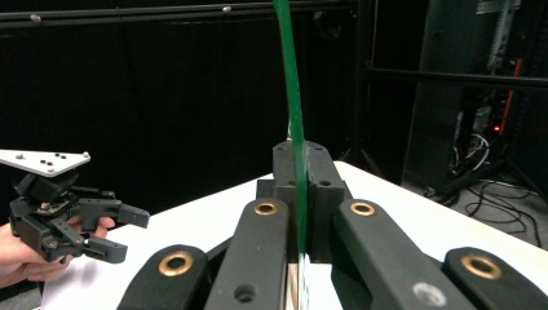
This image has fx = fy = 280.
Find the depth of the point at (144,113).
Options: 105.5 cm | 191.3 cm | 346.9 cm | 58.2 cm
105.5 cm
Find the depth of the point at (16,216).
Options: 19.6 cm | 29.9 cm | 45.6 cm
29.9 cm
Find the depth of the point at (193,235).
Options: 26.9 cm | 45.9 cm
45.9 cm
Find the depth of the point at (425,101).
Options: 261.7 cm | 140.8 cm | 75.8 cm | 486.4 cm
140.8 cm
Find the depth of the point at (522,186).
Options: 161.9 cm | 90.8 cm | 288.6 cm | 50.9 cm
161.9 cm
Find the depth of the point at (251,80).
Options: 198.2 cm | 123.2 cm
123.2 cm
